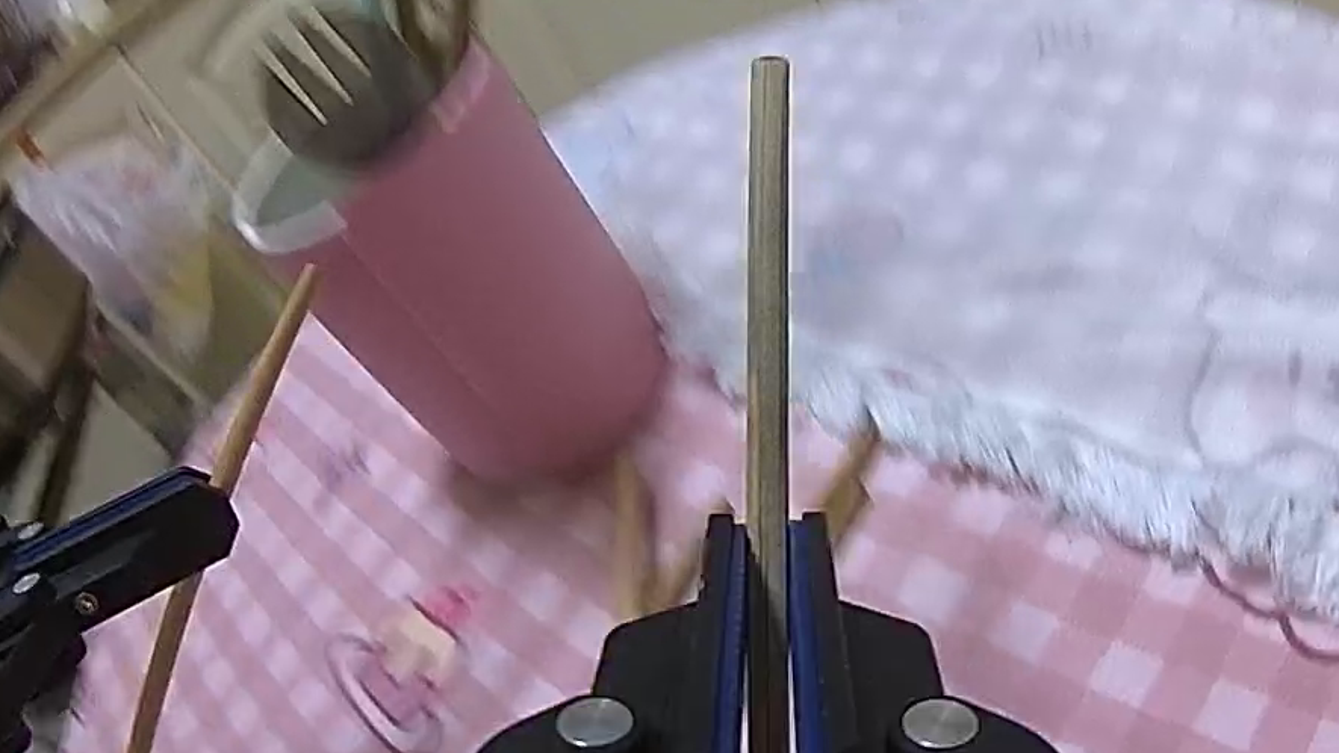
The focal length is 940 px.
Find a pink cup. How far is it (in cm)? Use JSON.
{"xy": [469, 274], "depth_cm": 21.7}
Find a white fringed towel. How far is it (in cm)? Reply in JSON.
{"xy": [1167, 254], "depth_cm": 23.0}
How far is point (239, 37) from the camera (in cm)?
104.1
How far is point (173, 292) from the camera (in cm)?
110.2
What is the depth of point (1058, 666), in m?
0.18
